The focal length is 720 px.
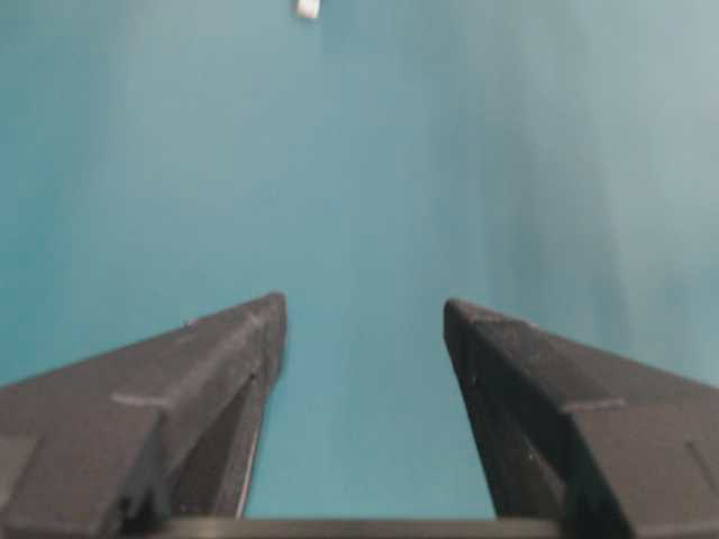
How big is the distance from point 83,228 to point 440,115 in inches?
7.86

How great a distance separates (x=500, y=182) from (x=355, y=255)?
8.8cm

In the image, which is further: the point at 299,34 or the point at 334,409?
the point at 299,34

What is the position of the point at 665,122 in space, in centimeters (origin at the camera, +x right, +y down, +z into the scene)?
(17.6, -7.9, 39.4)

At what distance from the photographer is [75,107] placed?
1.298 ft

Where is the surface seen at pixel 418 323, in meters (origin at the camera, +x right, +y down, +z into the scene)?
(0.034, 0.028, 0.344)

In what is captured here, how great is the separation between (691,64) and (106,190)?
337mm

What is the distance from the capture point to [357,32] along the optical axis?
0.42 meters

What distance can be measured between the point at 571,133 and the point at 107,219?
0.826 ft

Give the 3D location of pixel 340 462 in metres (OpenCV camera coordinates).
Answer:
(-0.003, 0.087, 0.316)

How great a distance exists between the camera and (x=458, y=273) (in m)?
0.35

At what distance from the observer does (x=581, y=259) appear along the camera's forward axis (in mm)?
357

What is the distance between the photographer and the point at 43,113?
39.3cm

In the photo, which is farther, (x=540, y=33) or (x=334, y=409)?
(x=540, y=33)

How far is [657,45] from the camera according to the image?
0.42 metres

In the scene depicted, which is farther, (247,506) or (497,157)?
(497,157)

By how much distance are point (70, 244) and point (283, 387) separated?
0.13m

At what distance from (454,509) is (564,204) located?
0.17 metres

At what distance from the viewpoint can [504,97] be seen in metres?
0.40

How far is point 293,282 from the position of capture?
352 millimetres

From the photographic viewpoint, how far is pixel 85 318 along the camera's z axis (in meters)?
0.34
